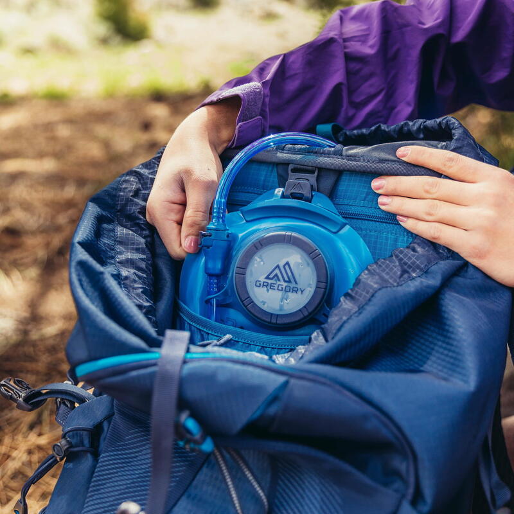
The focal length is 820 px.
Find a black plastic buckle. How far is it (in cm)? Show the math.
Location: (301, 182)
Endpoints: (295, 199), (306, 166)
Size in pixels = √((306 − 295)² + (199 − 166)²) = 35 px
Real size ≈ 3.5 cm
Depth = focal length × real size / size in pixels = 820 × 3.5 / 35 = 82.0 cm
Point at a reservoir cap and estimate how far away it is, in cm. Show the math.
Location: (281, 278)
Endpoints: (246, 247), (317, 310)
Size in pixels = √((317 − 246)² + (310 − 247)²) = 95 px
Real size ≈ 9.1 cm
Depth = focal length × real size / size in pixels = 820 × 9.1 / 95 = 78.5 cm
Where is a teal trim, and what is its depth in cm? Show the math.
Location: (152, 357)
Endpoints: (75, 369), (283, 367)
Size in pixels = √((283 − 75)² + (369 − 367)²) = 208 px
Real size ≈ 17.0 cm
Depth = focal length × real size / size in pixels = 820 × 17.0 / 208 = 67.0 cm
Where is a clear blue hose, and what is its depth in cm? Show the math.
Location: (225, 194)
Endpoints: (209, 316), (283, 132)
Size in pixels = √((283 − 209)² + (316 − 132)²) = 198 px
Real size ≈ 20.1 cm
Depth = focal length × real size / size in pixels = 820 × 20.1 / 198 = 83.2 cm
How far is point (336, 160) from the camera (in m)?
0.824
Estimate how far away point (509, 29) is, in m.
0.919
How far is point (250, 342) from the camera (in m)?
0.789
